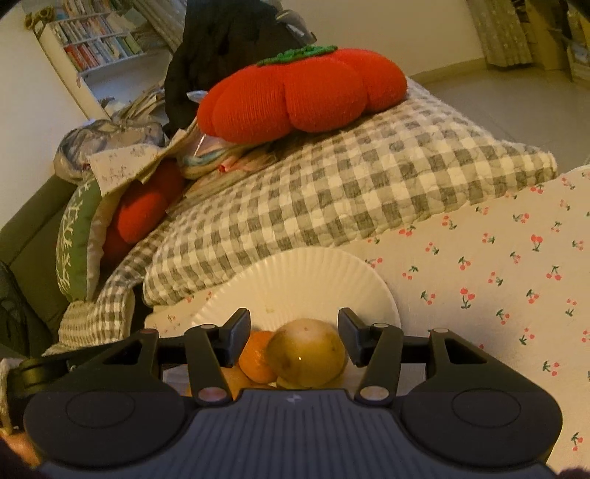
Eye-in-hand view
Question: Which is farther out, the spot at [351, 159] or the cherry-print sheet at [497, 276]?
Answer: spot at [351, 159]

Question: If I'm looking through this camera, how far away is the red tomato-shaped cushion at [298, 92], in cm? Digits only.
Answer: 31.5

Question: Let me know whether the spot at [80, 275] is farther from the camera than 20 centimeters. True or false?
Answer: True

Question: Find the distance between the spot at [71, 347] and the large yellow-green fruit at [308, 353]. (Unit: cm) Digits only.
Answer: 73.1

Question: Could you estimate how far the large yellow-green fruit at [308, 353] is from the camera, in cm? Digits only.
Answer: 15.4

